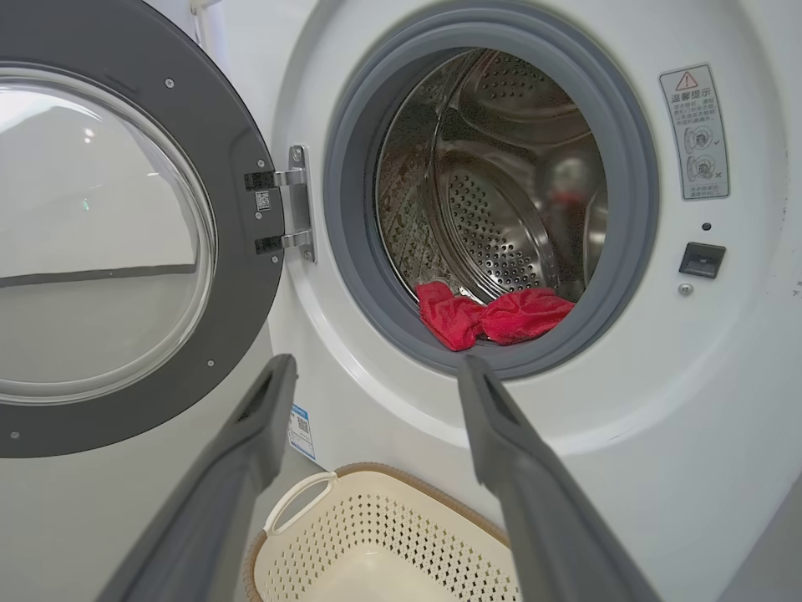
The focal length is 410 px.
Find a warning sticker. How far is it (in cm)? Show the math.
Location: (693, 135)
Edges: (684, 68), (710, 198)
Size in the image = √((710 − 684)² + (198 − 68)²) = 133 px
Actual size ≈ 7.9 cm
Depth = focal length × actual size ÷ size in the image = 410 × 7.9 ÷ 133 = 24.4 cm
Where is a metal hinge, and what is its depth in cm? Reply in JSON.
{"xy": [296, 205], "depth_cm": 49.0}
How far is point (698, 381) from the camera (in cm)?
26.9
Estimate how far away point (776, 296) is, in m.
0.224
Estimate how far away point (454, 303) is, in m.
0.491
